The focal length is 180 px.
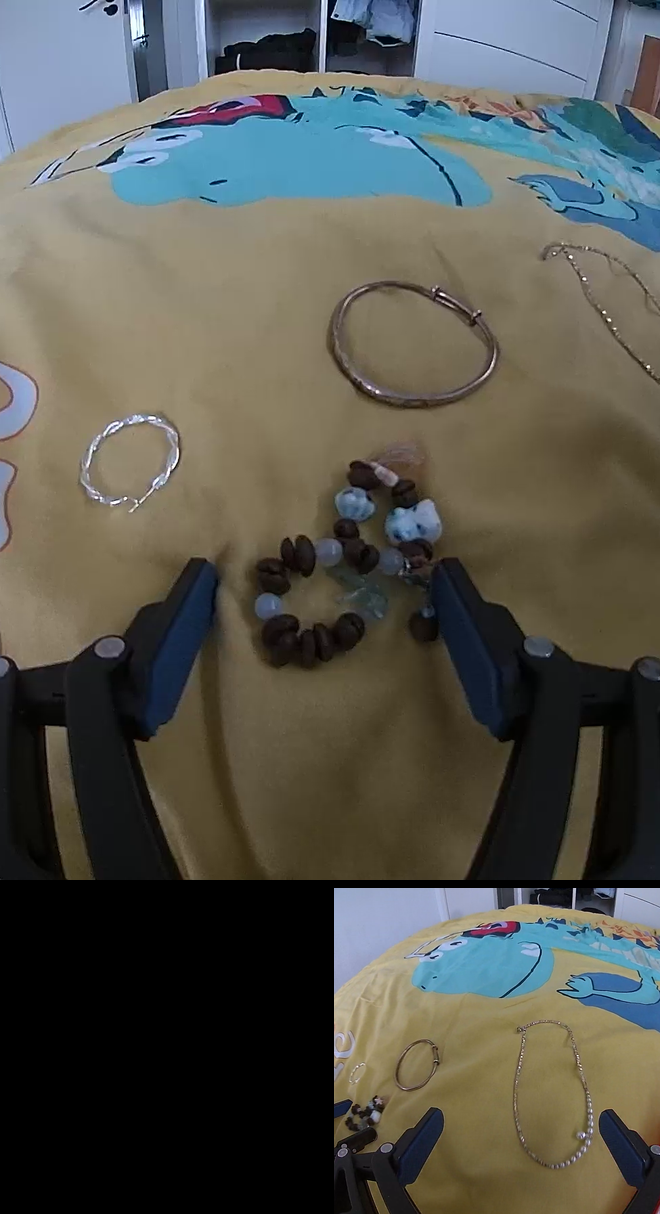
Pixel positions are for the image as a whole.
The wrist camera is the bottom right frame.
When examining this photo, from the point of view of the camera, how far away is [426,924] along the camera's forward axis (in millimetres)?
1603

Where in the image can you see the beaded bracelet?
[366, 1115]

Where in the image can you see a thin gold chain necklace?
(517,1086)

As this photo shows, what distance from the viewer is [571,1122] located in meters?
0.14

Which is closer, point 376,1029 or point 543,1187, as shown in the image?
point 543,1187

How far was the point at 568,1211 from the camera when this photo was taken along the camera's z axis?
3.57 inches

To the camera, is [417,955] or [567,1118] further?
[417,955]

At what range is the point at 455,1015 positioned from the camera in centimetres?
24.0

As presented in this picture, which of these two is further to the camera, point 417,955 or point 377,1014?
point 417,955

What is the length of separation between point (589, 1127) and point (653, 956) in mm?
507

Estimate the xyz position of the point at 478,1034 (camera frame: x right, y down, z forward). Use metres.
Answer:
(-0.022, -0.019, 0.212)

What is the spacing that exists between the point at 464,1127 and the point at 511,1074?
6.7cm

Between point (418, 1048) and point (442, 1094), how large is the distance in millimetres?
80

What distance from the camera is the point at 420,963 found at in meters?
0.40

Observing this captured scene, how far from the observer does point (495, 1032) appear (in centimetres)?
21.0

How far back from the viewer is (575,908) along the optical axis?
0.92 m

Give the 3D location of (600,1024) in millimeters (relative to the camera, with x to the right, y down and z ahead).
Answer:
(121, -32, 190)

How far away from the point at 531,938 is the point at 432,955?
0.851 feet

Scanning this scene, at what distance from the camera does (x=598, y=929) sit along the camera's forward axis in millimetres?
442

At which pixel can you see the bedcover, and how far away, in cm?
(473, 1020), 22.7 cm
